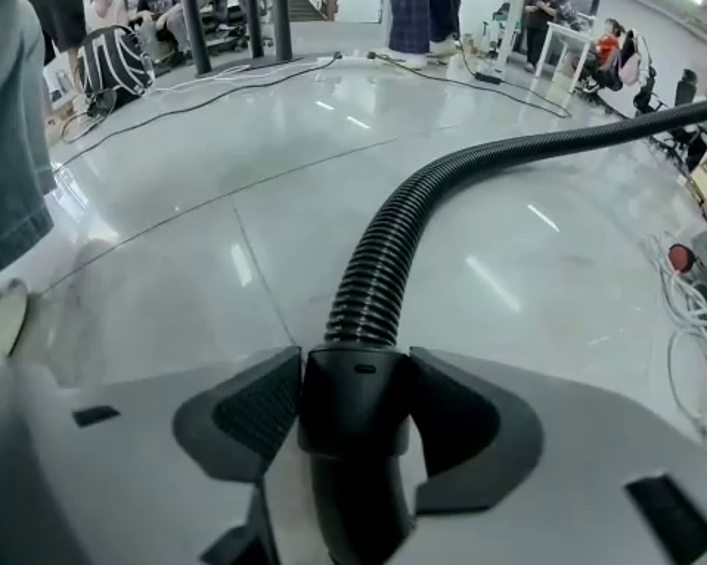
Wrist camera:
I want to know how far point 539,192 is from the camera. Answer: 9.7 inches.
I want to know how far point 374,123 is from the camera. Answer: 12.8 inches.
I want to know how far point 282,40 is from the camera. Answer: 24.4 inches.
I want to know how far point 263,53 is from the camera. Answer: 33.7 inches.
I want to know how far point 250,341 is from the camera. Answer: 5.9 inches.
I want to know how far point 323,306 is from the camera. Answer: 6.6 inches.
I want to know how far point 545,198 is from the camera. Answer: 9.4 inches.
